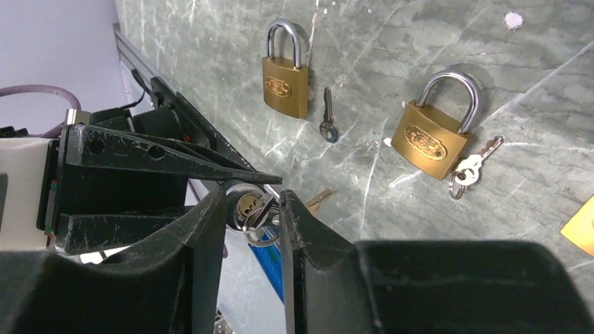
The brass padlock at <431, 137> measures 1.4 in across.
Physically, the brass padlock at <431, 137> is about 2.2 in in length.
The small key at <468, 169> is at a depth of 7.2 in.
